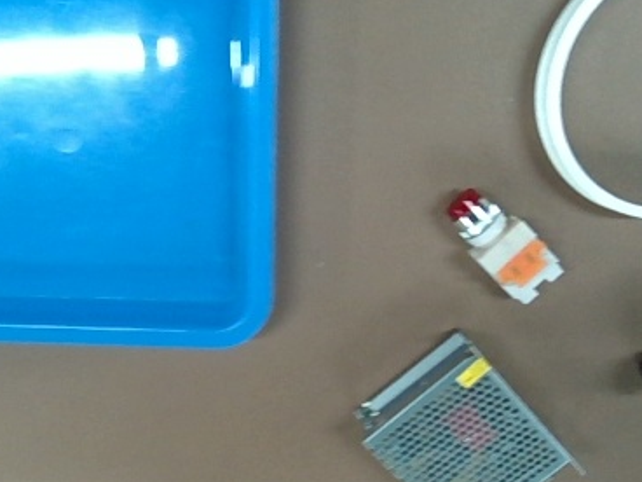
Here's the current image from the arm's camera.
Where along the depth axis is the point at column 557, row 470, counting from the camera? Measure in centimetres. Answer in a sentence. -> Along the camera's viewing axis, the point at column 557, row 470 is 50.2cm out.
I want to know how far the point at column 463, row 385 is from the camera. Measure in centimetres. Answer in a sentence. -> Measured from the camera, the point at column 463, row 385 is 44.5cm away.
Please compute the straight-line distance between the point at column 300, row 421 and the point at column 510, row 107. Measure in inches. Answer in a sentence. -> Going straight from the point at column 300, row 421 to the point at column 510, row 107 covers 10.2in.
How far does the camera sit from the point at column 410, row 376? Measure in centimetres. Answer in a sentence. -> The estimated depth of the point at column 410, row 376 from the camera is 47.4cm.
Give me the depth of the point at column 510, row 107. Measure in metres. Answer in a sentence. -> Seen from the camera, the point at column 510, row 107 lies at a depth of 0.450m.
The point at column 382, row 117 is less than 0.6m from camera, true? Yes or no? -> yes
